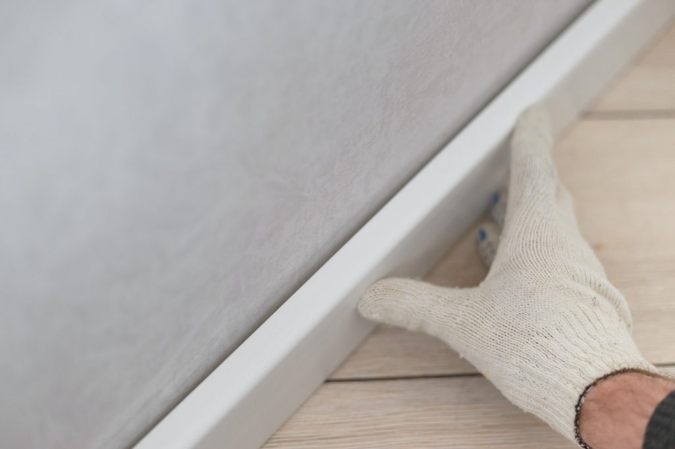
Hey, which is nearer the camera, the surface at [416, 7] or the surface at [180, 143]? the surface at [180, 143]
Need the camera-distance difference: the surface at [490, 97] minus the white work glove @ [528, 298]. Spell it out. nine centimetres
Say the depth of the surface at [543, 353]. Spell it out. fifty-five centimetres
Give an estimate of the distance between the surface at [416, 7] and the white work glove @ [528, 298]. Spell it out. eighteen centimetres
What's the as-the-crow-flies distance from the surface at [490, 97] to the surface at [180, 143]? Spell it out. twenty-eight centimetres
